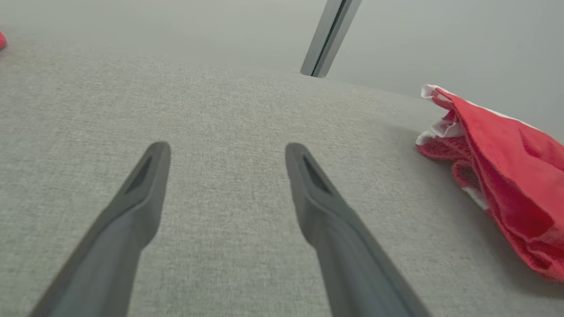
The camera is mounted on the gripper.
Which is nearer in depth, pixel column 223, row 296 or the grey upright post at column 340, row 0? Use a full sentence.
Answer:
Looking at pixel column 223, row 296 and the grey upright post at column 340, row 0, the camera sits closer to pixel column 223, row 296.
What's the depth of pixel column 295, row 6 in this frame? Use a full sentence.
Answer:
The depth of pixel column 295, row 6 is 58.6 centimeters.
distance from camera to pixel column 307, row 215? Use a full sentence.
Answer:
From the lens, pixel column 307, row 215 is about 8.7 centimeters away.
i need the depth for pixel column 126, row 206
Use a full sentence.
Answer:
In this image, the depth of pixel column 126, row 206 is roughly 7.2 centimeters.
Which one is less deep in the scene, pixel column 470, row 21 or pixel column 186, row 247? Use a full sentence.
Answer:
Comparing how far pixel column 470, row 21 and pixel column 186, row 247 are from the camera, the nearer is pixel column 186, row 247.
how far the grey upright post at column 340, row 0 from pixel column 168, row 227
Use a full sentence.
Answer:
The straight-line distance between the grey upright post at column 340, row 0 and pixel column 168, row 227 is 59.0 centimeters.
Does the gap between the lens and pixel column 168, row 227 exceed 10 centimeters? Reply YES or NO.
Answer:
YES.
